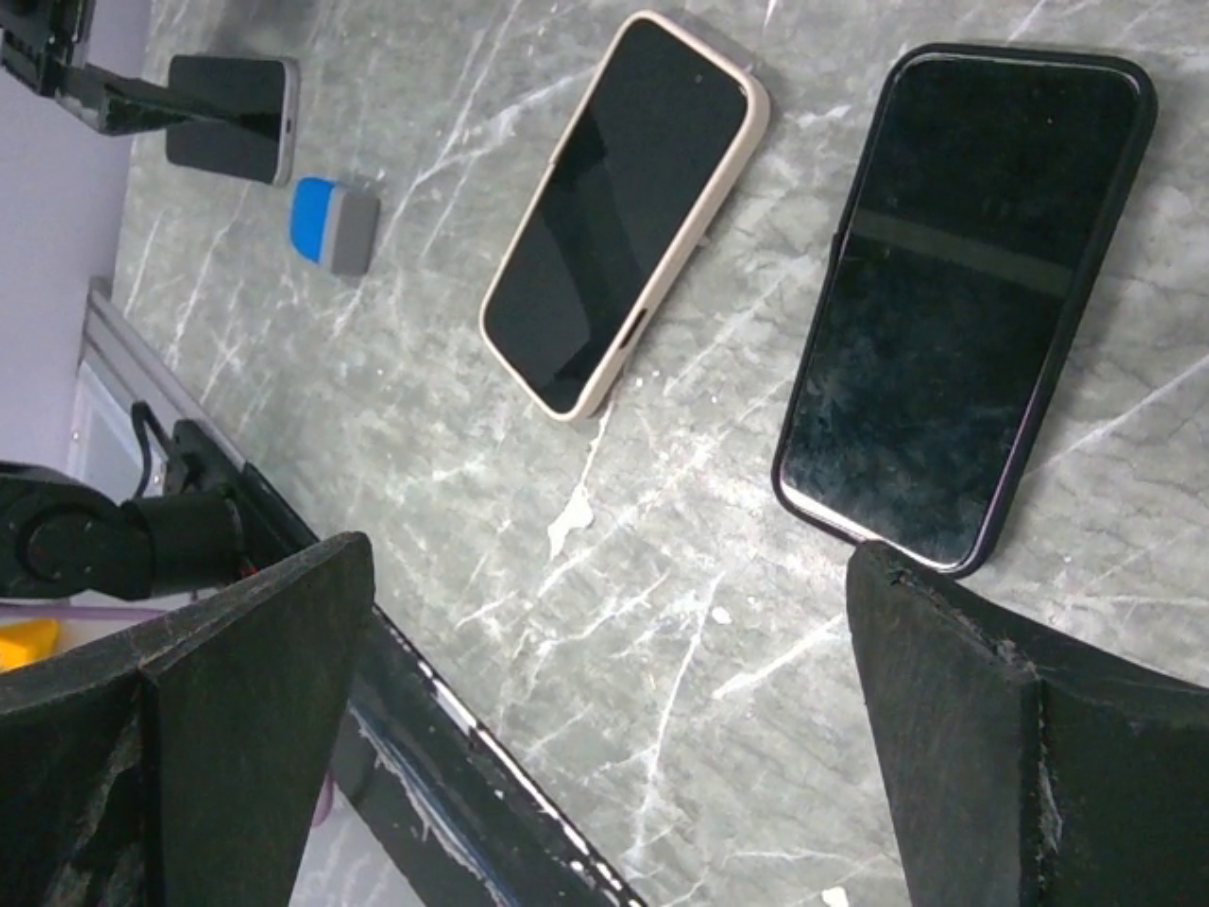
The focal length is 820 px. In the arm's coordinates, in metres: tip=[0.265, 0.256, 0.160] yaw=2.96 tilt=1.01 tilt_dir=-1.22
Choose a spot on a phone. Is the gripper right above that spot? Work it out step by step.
Phone: at (1007, 140)
Where the gripper would land: (905, 492)
Offset right in the picture ≈ 0.029 m
Offset up in the picture ≈ 0.101 m
Picture right, in the arm's axes = (cos(yaw), sin(yaw)) = (cos(2.96), sin(2.96)) = (-0.984, 0.181)
Picture up, in the arm's axes = (-sin(yaw), cos(yaw)) = (-0.181, -0.984)
Move = offset right × picture right + offset up × picture up = 0.029 × (-0.984, 0.181) + 0.101 × (-0.181, -0.984) = (-0.047, -0.094) m
Target = tip + move = (0.265, 0.256) + (-0.047, -0.094) = (0.218, 0.162) m
Distance to move = √((-0.047)² + (-0.094)²) = 0.105 m
Lined up (within 0.02 m)? 0.105 ≥ 0.02, so no
